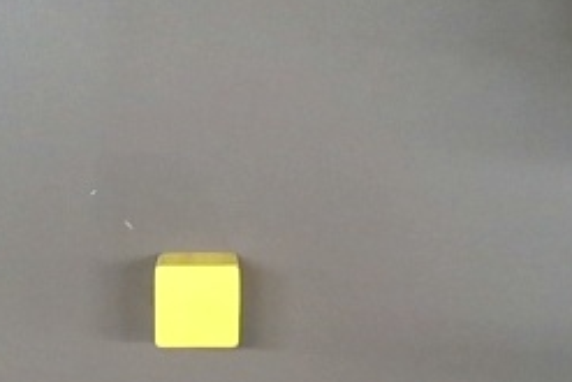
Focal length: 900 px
<question>Estimate the small yellow cube's real width, not how big it looks in the image.
A) 4.8 cm B) 2.8 cm</question>
<answer>A</answer>
<question>Work out how far the small yellow cube is from the camera's viewpoint.
A) 51.7 cm B) 85.7 cm C) 235.0 cm D) 141.9 cm</question>
<answer>A</answer>
